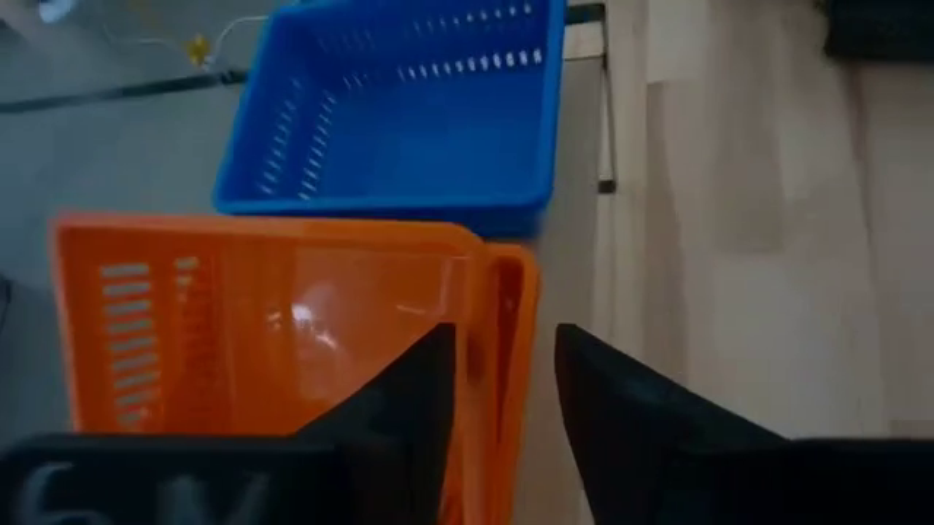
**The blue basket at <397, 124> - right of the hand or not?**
No.

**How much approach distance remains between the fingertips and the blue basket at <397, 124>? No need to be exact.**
17 centimetres.

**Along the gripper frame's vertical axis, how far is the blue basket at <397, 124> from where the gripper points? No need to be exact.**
4 centimetres up.

